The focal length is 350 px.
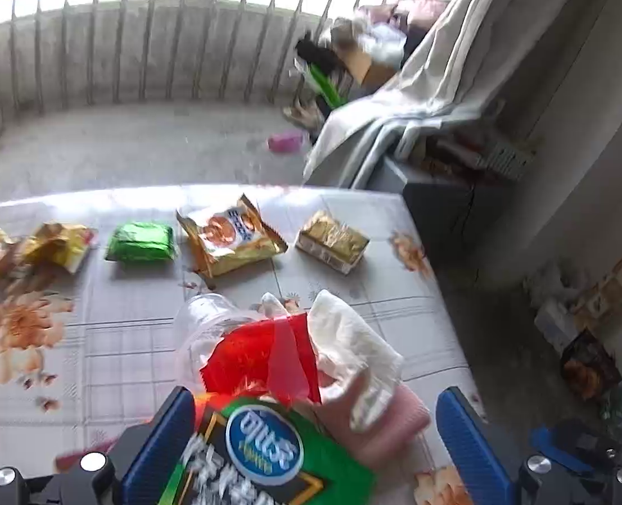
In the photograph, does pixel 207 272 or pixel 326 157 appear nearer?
pixel 207 272

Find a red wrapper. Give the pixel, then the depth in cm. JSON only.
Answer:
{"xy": [267, 358], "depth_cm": 25.2}

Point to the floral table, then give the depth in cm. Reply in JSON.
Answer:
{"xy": [87, 341], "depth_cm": 27.7}

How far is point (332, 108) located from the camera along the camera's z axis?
1.216 metres

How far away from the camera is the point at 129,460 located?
0.067 m

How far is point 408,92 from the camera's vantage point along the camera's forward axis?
1005 mm

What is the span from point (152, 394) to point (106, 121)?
5.320 ft

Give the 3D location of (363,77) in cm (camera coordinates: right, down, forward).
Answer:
(20.0, -69.8, 123.4)

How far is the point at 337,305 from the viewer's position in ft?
1.000

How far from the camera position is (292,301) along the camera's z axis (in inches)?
14.95

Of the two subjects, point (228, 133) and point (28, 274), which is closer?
point (28, 274)

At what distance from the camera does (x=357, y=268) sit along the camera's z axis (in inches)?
17.38

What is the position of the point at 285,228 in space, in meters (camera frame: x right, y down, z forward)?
(-0.033, -0.031, 0.448)

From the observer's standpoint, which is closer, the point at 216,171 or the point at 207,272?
the point at 207,272

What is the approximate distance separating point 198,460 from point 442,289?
1.163 metres

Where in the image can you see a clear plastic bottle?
(205, 318)

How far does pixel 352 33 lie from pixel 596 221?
4.396ft

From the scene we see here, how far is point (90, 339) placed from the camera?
0.281 meters

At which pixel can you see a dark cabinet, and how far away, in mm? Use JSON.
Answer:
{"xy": [436, 194], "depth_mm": 892}

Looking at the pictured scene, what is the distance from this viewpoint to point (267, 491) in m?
0.179

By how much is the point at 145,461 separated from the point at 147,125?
5.568 ft
